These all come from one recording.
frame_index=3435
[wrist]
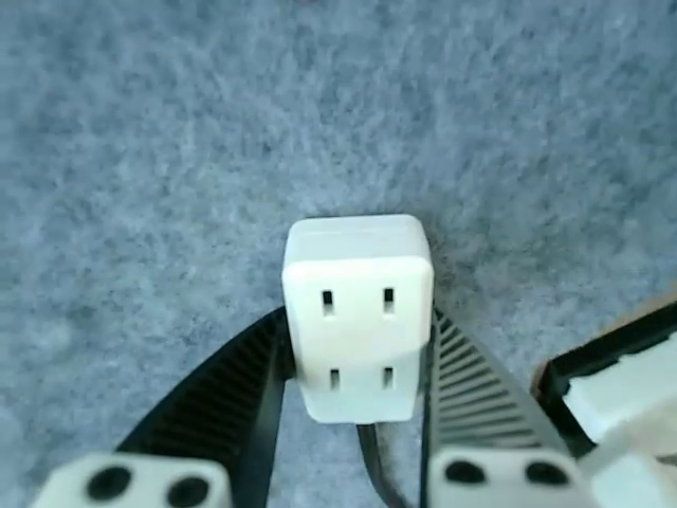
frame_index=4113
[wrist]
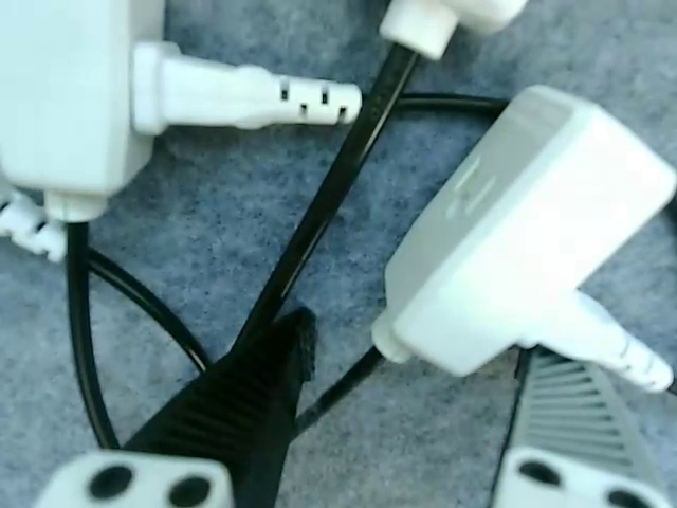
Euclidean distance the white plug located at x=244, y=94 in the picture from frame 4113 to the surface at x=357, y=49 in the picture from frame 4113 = 26 mm
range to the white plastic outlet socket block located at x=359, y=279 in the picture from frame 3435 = 96 mm
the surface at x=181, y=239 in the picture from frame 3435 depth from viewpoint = 103 mm
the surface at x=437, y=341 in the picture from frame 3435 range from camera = 109 mm
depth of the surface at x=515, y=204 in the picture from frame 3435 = 110 mm
